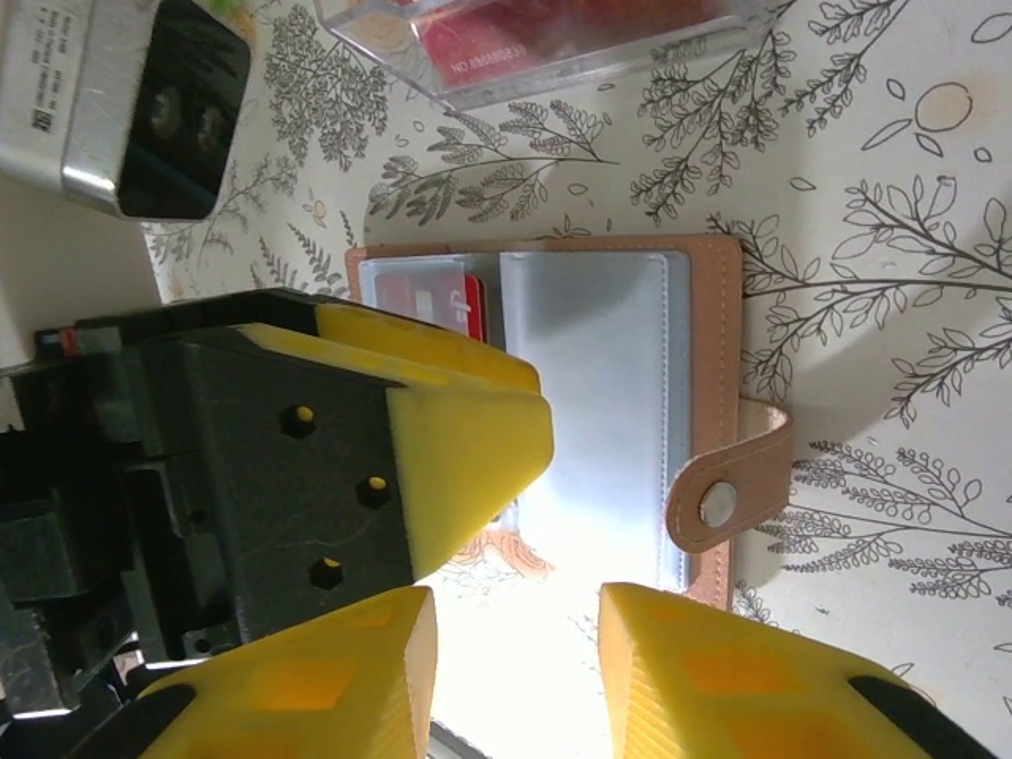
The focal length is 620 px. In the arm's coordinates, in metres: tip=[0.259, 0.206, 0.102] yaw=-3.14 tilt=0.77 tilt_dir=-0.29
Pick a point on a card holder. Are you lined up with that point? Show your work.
Card holder: pixel (732, 486)
Where the gripper would land, going straight down: (652, 523)
Error right in the picture ≈ 0.009 m
Error up in the picture ≈ 0.005 m
Picture right, in the arm's axes = (cos(yaw), sin(yaw)) = (cos(-3.14), sin(-3.14)) = (-1.000, -0.002)
Picture up, in the arm's axes = (-sin(yaw), cos(yaw)) = (0.002, -1.000)
Move = error right × picture right + error up × picture up = 0.009 × (-1.000, -0.002) + 0.005 × (0.002, -1.000) = (-0.009, -0.005) m
Goal = tip + move = (0.259, 0.206) + (-0.009, -0.005) = (0.250, 0.201) m
Length of the move = √((-0.009)² + (-0.005)²) = 0.010 m
Lined up (within 0.02 m)? 0.010 < 0.02, so yes
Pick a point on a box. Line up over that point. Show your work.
Box: pixel (472, 54)
Where the gripper would land, going straight down: (652, 523)
Error right in the picture ≈ -0.078 m
Error up in the picture ≈ 0.104 m
Picture right, in the arm's axes = (cos(yaw), sin(yaw)) = (cos(-3.14), sin(-3.14)) = (-1.000, -0.002)
Picture up, in the arm's axes = (-sin(yaw), cos(yaw)) = (0.002, -1.000)
Move = error right × picture right + error up × picture up = -0.078 × (-1.000, -0.002) + 0.104 × (0.002, -1.000) = (0.078, -0.104) m
Goal = tip + move = (0.259, 0.206) + (0.078, -0.104) = (0.337, 0.102) m
Length of the move = √(0.078² + (-0.104)²) = 0.130 m
Already lined up (within 0.02 m)? 0.130 ≥ 0.02, so no
